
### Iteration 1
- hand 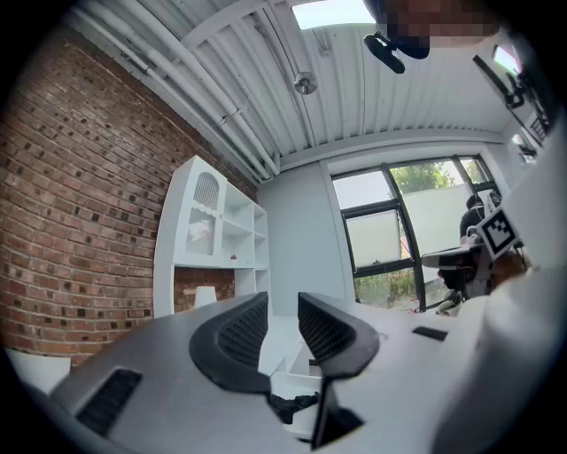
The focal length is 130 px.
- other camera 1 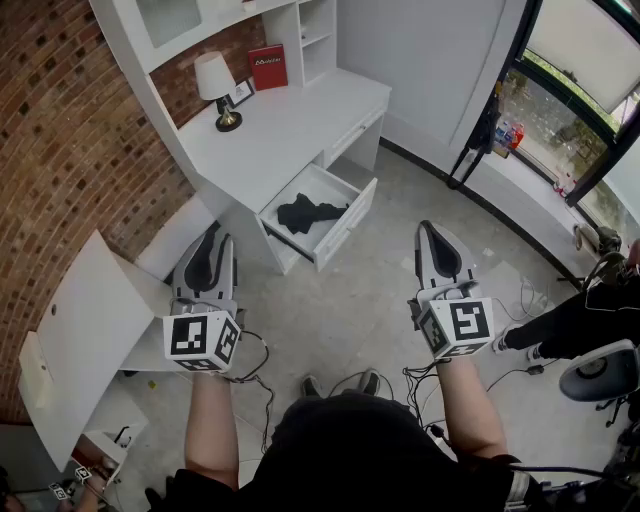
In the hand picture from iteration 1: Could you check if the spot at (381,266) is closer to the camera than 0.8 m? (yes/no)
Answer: No

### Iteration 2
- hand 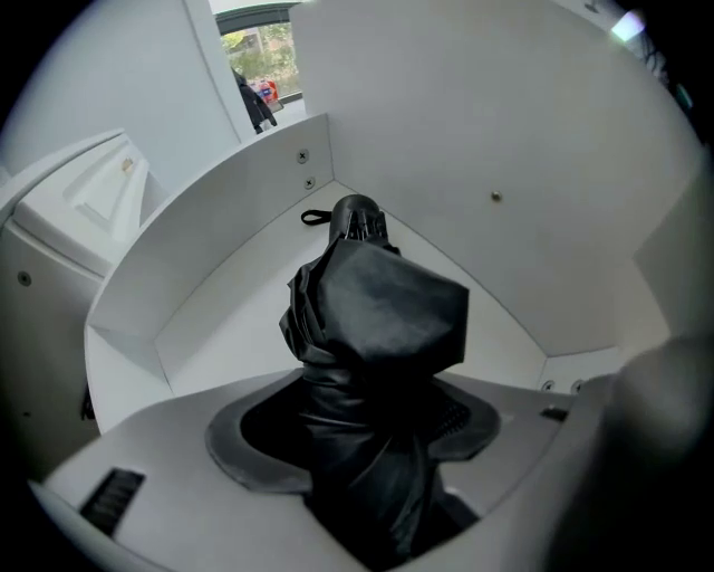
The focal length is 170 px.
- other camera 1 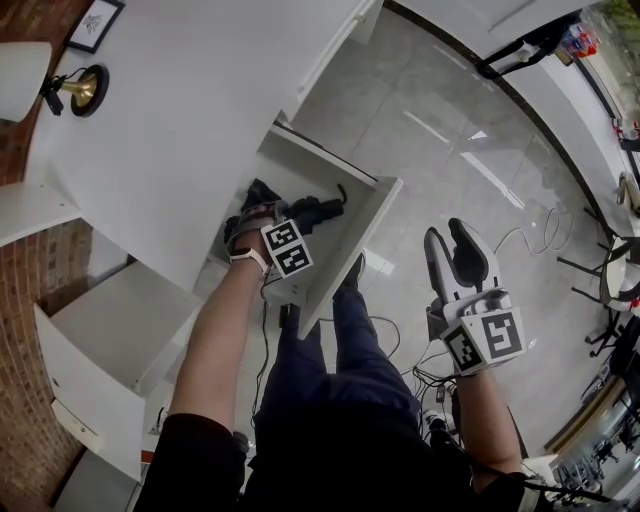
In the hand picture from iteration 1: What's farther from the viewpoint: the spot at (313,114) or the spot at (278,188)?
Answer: The spot at (278,188)
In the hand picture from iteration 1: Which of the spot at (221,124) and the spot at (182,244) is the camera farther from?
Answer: The spot at (221,124)
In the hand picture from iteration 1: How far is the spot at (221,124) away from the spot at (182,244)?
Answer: ~1.18 m
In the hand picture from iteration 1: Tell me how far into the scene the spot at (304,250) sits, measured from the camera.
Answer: ~1.62 m
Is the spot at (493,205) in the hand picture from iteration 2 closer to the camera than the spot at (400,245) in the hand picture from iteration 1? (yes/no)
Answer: Yes
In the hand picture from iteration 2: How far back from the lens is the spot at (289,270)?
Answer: ~0.13 m
